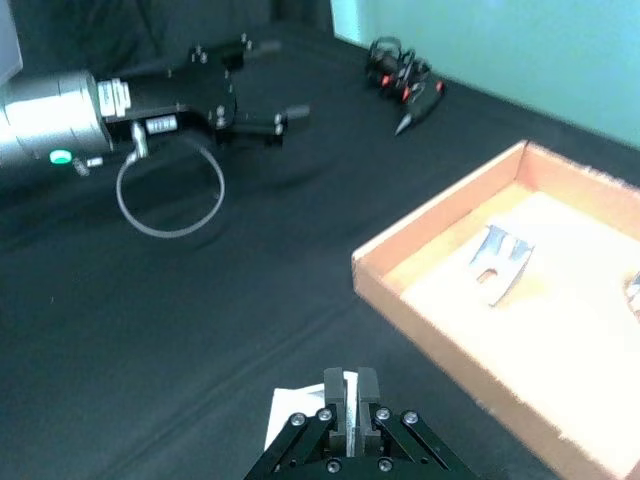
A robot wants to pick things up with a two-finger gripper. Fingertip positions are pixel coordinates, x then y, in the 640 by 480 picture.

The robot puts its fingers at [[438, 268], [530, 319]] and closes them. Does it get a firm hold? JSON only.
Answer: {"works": false, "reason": "misses"}

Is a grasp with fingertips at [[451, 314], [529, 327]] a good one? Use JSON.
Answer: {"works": false, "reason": "misses"}

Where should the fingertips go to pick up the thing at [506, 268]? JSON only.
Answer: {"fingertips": [[460, 255], [531, 268]]}

